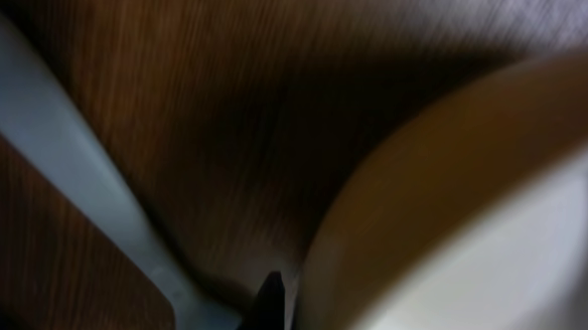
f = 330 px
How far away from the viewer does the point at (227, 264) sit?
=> 116 mm
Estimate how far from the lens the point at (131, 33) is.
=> 84 mm
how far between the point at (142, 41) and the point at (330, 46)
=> 50 mm
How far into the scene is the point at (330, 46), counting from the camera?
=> 91 mm
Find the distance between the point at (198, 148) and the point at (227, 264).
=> 45 mm
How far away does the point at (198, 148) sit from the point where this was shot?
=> 99 mm
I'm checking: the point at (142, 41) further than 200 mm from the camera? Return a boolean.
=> false
